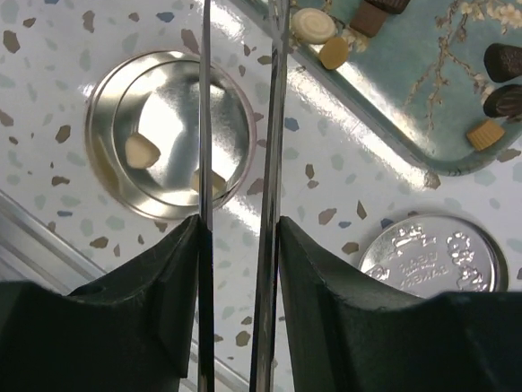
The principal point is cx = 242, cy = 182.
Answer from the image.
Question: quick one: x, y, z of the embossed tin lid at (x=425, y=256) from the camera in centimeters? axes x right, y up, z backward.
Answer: (17.5, -7.1, -33.4)

